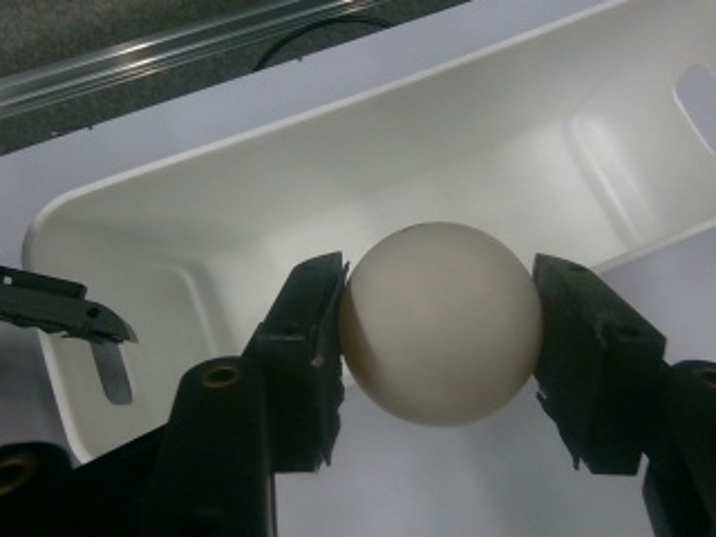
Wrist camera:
Is point (477, 57) or is point (569, 173) the farther one from the camera?
Answer: point (569, 173)
Find a white bin. Give the pixel, then the depth in centimeters.
Answer: (540, 144), 27 centimeters
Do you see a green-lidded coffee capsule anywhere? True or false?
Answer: false
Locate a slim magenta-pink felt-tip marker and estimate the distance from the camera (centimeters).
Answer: not in the image
